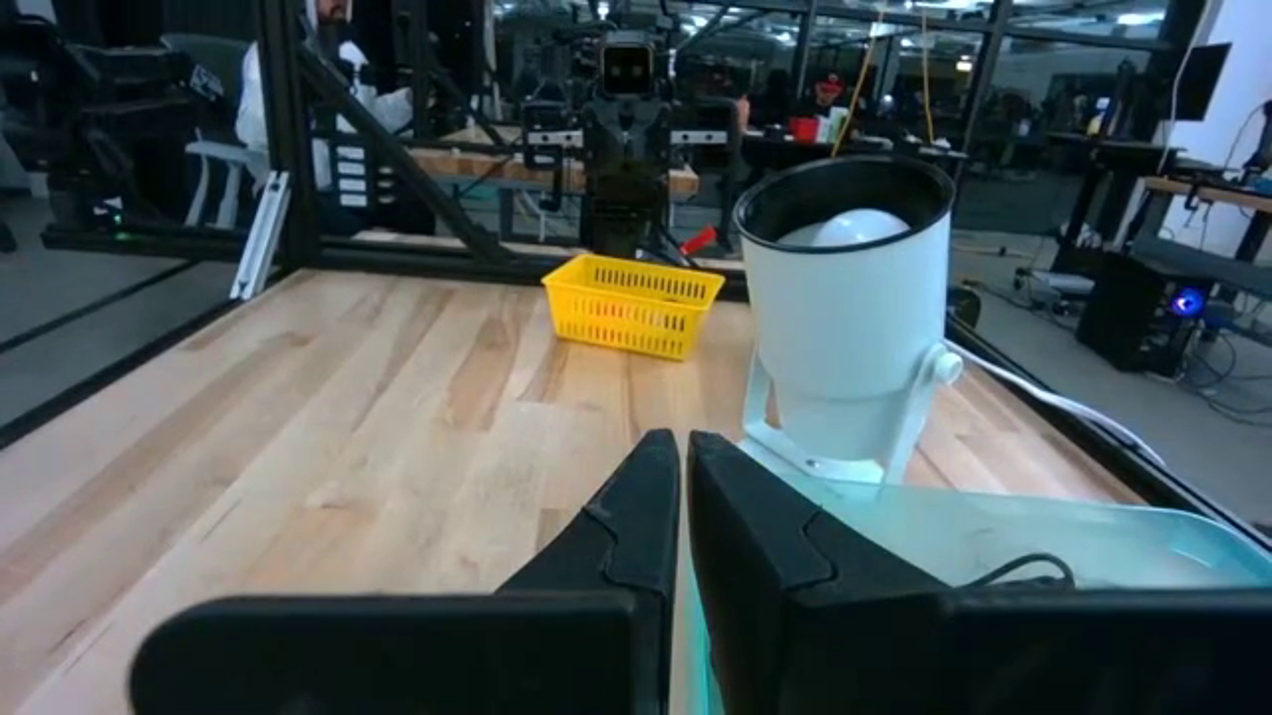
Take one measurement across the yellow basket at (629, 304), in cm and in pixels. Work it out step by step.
Actual size ≈ 13.9 cm
Edges: (549, 292), (702, 318)
Size in the image = √((702 − 549)² + (318 − 292)²) = 155 px
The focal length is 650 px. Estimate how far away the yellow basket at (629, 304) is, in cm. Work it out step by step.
Distance from the camera = focal length × actual size / size in the image = 650 × 13.9 / 155 = 58.3 cm
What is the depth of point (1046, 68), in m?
4.13
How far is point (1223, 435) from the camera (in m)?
2.42
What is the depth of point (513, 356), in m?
0.56
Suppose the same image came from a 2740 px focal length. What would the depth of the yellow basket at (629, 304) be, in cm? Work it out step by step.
Distance from the camera = focal length × actual size / size in the image = 2740 × 13.9 / 155 = 245.7 cm
